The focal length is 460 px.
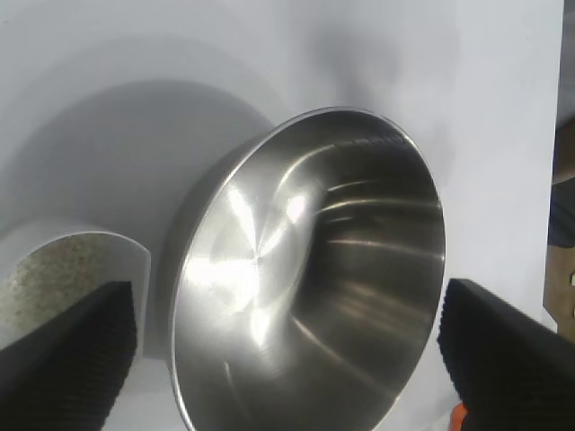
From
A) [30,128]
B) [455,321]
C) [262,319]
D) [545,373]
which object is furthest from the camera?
[262,319]

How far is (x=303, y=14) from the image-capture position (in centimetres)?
33.2

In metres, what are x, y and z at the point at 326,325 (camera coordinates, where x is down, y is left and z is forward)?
(0.095, -0.026, 0.362)

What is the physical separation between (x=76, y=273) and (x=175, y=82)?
12.8 cm

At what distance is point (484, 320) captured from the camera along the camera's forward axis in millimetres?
101

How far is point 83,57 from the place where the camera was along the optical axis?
0.825ft

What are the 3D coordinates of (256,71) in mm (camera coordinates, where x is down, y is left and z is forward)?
(-90, 25, 317)

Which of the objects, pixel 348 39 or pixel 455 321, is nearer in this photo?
pixel 455 321

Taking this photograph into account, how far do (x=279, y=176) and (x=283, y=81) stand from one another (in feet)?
0.226

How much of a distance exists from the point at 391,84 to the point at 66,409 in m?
0.388

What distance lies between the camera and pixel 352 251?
360 mm

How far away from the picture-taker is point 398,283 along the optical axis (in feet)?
1.131

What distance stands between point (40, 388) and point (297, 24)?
0.301 meters

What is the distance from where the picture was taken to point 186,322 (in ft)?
0.989

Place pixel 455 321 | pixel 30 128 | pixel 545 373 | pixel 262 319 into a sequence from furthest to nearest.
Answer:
pixel 262 319
pixel 30 128
pixel 455 321
pixel 545 373

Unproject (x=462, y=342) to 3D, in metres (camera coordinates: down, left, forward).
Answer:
(0.033, -0.040, 0.111)

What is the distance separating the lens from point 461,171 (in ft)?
1.709

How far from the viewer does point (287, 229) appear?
35.4 cm

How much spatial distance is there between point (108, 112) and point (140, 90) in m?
0.024

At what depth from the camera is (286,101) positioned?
0.339 meters

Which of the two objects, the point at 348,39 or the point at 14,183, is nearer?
the point at 14,183

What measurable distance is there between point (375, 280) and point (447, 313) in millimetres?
247

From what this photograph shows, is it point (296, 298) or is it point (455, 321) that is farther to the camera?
point (296, 298)
